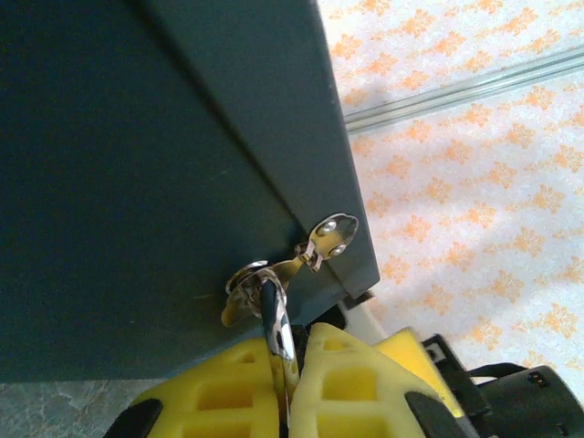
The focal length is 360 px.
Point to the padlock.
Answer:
[276, 321]

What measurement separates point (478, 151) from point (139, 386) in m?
0.77

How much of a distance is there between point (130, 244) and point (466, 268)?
0.71 m

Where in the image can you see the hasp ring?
(255,276)

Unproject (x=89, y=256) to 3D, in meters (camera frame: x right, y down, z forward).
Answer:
(-0.041, 0.008, 0.075)

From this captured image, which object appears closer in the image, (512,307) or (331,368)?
(331,368)

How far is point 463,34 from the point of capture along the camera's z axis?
0.64 m

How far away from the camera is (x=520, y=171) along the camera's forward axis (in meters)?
0.70

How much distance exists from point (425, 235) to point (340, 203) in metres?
0.66

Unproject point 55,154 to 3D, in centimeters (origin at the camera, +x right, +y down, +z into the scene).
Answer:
(-3.6, -1.0, 5.6)

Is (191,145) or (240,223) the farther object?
(240,223)

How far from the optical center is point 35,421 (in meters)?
0.12

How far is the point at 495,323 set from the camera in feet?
2.10

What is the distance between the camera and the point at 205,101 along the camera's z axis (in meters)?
0.06

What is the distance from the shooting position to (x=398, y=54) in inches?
26.06

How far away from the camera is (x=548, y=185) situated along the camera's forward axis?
2.242 ft

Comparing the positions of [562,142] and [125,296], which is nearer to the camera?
[125,296]

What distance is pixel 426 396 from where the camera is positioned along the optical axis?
62 mm

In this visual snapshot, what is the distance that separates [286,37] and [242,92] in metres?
0.01
